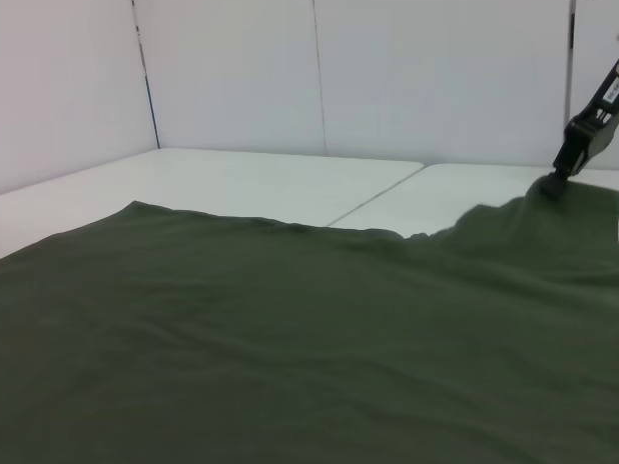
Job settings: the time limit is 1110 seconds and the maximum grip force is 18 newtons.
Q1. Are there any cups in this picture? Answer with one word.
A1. No

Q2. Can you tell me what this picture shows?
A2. A dark green piece of fabric is spread over a white surface with pale panels behind it, and a black robotic gripper touches the fabric on the right.

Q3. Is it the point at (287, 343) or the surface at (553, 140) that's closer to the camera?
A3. The point at (287, 343)

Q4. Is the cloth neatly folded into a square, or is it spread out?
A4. Spread out

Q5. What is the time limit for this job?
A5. 1110 seconds

